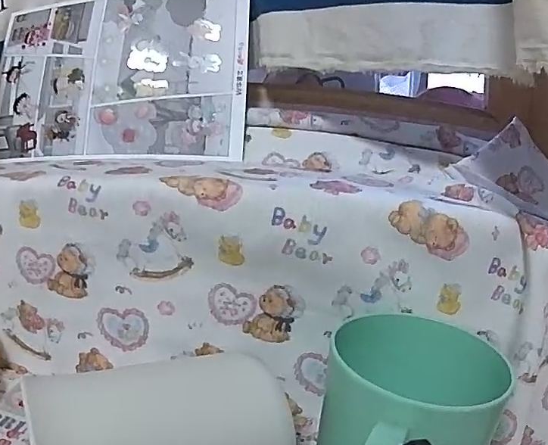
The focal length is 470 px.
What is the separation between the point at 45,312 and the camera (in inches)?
11.12

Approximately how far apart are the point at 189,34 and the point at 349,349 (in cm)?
27.8

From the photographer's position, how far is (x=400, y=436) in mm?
152

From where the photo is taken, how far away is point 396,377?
24.3 cm

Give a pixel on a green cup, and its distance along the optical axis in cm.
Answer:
(410, 403), 16.0 cm

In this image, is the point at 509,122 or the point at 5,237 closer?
the point at 5,237

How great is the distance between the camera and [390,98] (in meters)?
0.375

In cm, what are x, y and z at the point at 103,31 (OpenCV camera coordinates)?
(-13.8, -17.1, 36.0)

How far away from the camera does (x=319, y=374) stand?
278 millimetres

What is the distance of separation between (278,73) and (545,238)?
0.236 meters

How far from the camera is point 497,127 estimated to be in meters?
0.372

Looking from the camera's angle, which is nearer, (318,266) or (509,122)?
(318,266)

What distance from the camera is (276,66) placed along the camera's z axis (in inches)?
13.29

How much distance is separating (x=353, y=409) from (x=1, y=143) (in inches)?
13.95

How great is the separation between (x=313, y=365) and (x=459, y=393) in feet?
0.307

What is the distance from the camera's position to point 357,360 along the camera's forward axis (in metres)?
0.235

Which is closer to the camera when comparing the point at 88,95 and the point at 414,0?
the point at 414,0

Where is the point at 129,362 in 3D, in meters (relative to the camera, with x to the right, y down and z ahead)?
(-0.095, 0.092, 0.288)
